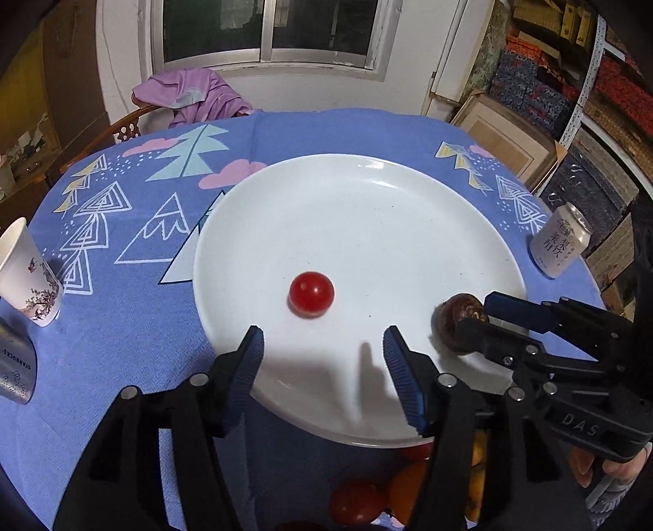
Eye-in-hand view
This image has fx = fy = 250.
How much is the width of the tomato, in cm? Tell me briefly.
About 2.7 centimeters, judging by the image.
